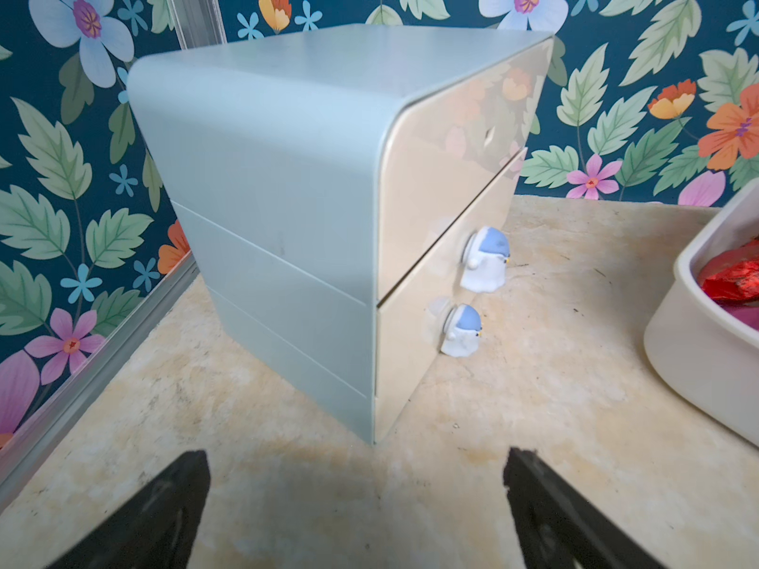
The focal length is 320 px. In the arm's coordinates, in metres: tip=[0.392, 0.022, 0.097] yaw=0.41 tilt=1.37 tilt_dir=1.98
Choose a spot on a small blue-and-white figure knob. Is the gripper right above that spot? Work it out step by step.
Small blue-and-white figure knob: at (486, 261)
Going straight down, the gripper lands at: (367, 553)
Gap right in the picture ≈ 0.063 m
Gap up in the picture ≈ 0.092 m
Picture right, in the arm's axes = (cos(yaw), sin(yaw)) = (cos(0.41), sin(0.41)) = (0.917, 0.399)
Picture up, in the arm's axes = (-sin(yaw), cos(yaw)) = (-0.399, 0.917)
Move = gap right × picture right + gap up × picture up = 0.063 × (0.917, 0.399) + 0.092 × (-0.399, 0.917) = (0.021, 0.110) m
Target = tip + move = (0.392, 0.022) + (0.021, 0.110) = (0.413, 0.132) m
Length of the move = √(0.021² + 0.110²) = 0.112 m
Lined up (within 0.02 m)? 0.112 ≥ 0.02, so no
